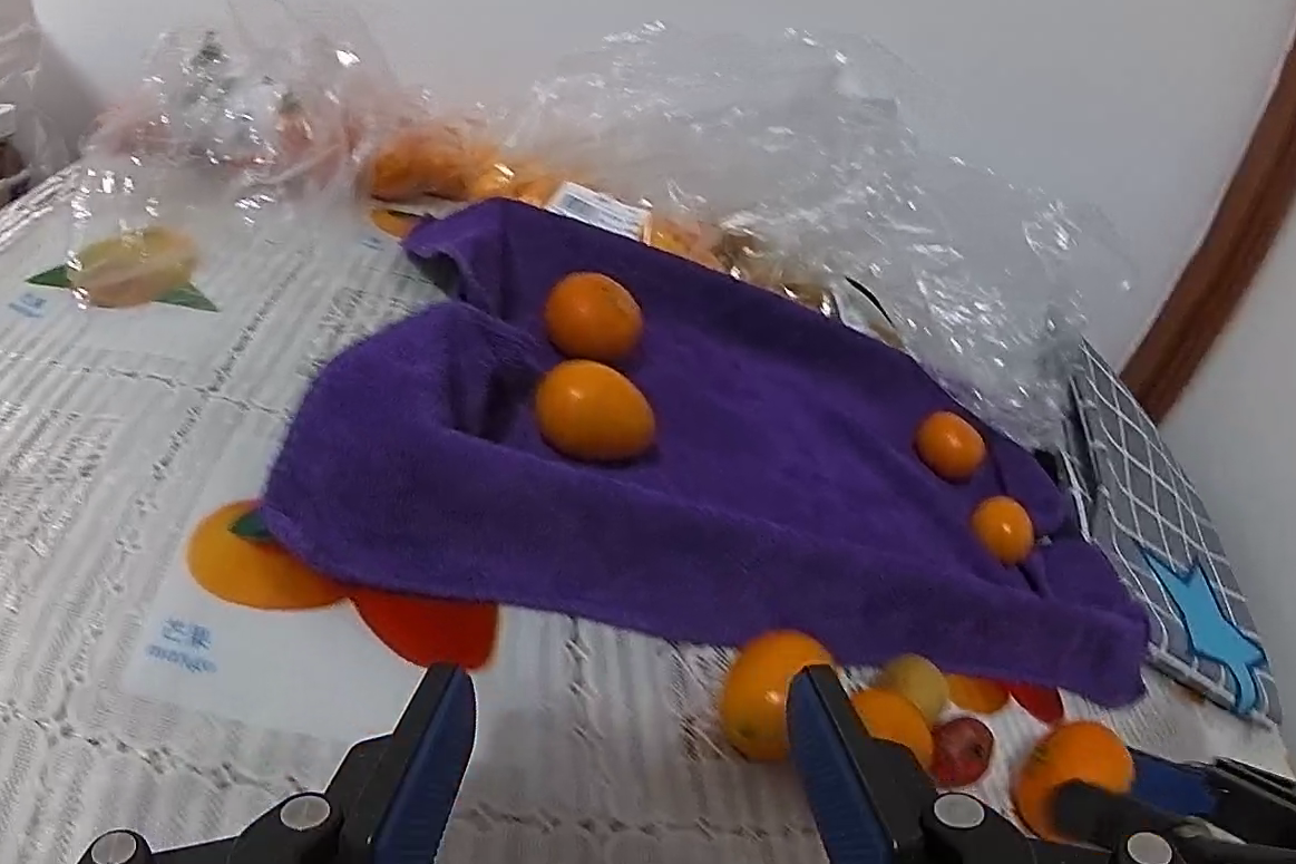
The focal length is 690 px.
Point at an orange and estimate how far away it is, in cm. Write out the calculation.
Position in the image: (595, 416)
Edge pixels: (535, 411), (652, 411)
Apparent size = 652 - 535 = 117 px
Physical size ≈ 4.0 cm
Depth = focal length * physical size / apparent size = 690 * 4.0 / 117 = 23.6 cm
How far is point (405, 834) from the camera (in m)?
0.08
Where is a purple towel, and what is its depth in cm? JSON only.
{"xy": [781, 501], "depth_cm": 26.7}
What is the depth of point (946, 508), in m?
0.31
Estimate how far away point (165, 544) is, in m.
0.14
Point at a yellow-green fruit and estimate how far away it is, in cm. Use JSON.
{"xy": [910, 677], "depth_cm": 19.7}
